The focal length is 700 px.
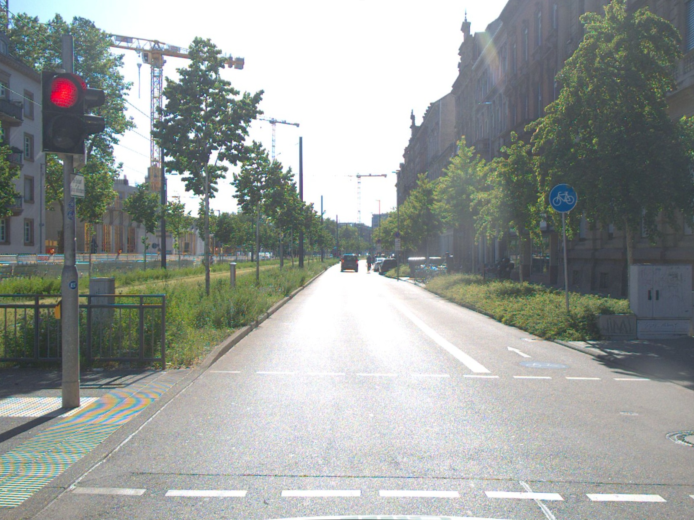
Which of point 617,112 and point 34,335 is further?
point 617,112

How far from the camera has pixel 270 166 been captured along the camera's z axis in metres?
26.6

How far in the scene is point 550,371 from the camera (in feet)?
32.6

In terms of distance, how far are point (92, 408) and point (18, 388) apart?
1.75 metres

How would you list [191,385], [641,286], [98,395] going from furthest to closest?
[641,286] > [191,385] > [98,395]

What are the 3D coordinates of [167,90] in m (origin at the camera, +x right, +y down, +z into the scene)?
(-4.26, -3.83, 16.66)

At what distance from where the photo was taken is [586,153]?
1586 cm

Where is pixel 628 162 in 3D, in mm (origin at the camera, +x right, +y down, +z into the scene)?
(5833, -1930, 14406)

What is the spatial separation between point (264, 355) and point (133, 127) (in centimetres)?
6205

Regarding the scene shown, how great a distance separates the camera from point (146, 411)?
6992 millimetres

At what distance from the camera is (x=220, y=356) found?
1060 cm

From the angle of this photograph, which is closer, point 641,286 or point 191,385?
point 191,385

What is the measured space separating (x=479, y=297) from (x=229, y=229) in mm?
55620

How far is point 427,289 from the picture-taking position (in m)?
35.4

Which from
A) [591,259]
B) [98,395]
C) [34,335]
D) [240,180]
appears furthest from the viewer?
[591,259]

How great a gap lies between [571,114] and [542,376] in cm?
815

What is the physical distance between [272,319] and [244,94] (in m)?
5.23

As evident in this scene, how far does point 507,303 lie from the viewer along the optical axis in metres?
19.6

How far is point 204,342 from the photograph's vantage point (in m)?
11.5

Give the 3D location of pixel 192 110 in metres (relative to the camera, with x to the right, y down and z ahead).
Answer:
(-3.47, -3.21, 15.78)

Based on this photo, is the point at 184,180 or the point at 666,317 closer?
the point at 666,317

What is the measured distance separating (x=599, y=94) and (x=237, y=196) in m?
14.1

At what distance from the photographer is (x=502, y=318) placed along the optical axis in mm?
18526
